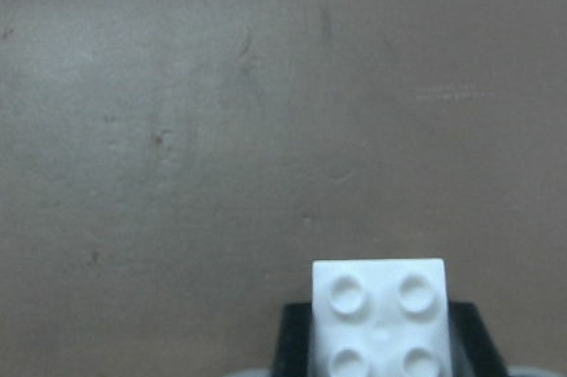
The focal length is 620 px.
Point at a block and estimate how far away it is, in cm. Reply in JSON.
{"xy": [379, 309], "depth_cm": 14.5}
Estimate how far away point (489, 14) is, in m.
0.201
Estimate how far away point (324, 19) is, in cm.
20.1
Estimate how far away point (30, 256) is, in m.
0.174
